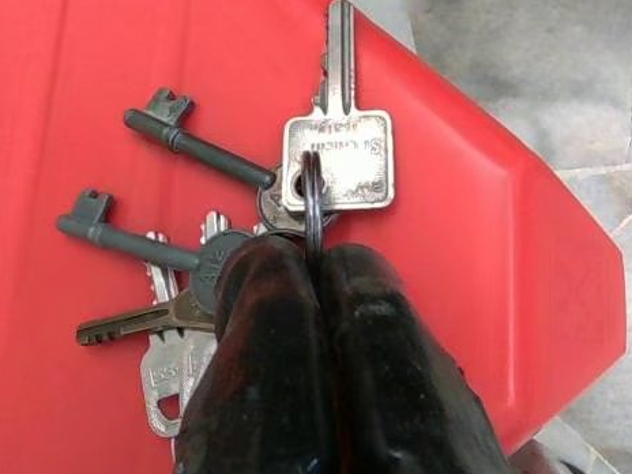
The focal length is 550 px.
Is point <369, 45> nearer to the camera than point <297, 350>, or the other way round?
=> Should be point <297, 350>.
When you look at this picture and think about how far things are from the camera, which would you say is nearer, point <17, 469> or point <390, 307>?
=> Closer: point <390, 307>
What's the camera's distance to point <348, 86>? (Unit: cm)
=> Estimated at 12.0 cm.
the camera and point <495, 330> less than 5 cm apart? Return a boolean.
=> false
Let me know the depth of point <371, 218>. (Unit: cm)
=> Depth: 11.7 cm.
